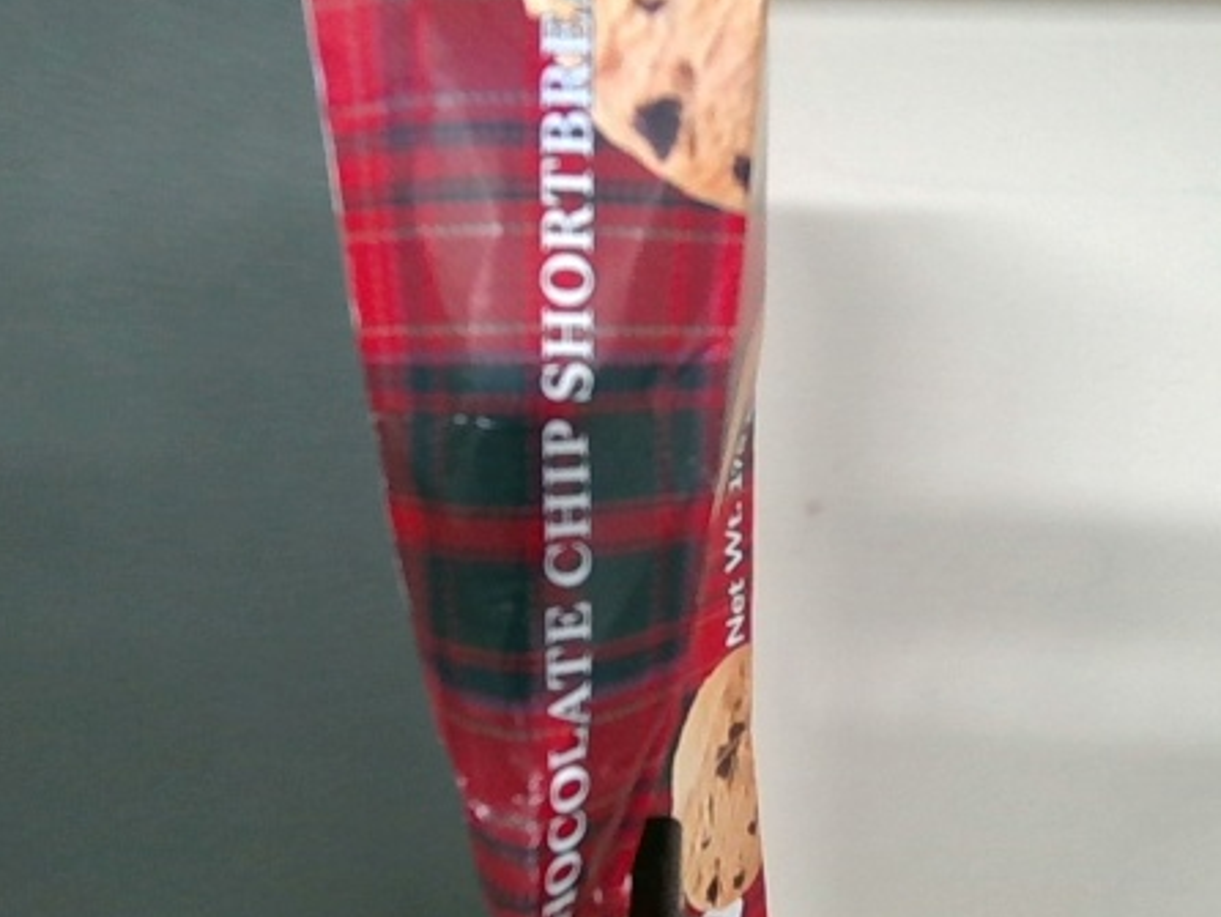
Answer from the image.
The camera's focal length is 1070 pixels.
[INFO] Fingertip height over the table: 12 centimeters
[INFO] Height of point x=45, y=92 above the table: 0 centimeters
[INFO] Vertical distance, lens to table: 28 centimeters
